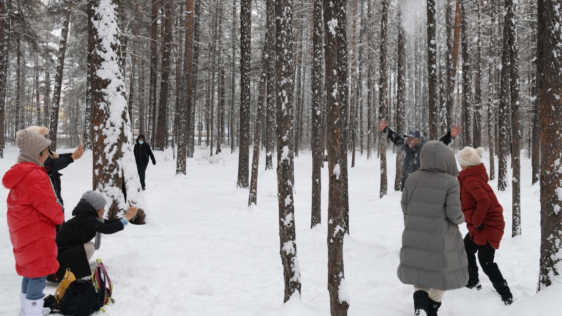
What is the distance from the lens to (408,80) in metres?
41.6

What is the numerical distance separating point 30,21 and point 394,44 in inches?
966

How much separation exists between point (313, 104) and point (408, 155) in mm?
2715

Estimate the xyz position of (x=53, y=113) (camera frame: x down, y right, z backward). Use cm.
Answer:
(-208, -1066, -1737)

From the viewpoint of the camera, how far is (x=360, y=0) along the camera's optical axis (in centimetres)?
2150

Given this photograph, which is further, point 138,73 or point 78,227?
point 138,73

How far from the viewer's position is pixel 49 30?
85.0ft

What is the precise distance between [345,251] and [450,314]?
8.41ft

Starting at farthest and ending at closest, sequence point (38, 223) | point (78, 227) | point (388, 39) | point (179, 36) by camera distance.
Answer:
point (388, 39) > point (179, 36) > point (78, 227) > point (38, 223)

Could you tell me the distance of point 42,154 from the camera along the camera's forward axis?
3802 millimetres

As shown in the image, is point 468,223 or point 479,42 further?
point 479,42

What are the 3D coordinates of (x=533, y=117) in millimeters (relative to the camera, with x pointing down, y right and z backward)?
(-2329, 14416, -21989)

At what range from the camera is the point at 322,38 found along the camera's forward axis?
8186 millimetres

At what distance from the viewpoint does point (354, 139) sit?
21456 millimetres

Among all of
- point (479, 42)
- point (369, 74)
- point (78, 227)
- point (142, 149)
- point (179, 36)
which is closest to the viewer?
point (78, 227)

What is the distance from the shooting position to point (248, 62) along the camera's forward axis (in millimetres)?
12540

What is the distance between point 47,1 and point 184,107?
8.59 meters

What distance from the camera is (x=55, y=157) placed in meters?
5.84

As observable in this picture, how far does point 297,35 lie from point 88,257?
20.4 metres

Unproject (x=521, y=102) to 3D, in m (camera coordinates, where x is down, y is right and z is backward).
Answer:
(-3.75, 16.39, -26.17)

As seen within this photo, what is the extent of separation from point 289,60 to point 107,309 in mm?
4928

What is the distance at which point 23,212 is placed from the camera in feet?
11.4

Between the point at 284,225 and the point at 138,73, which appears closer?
the point at 284,225
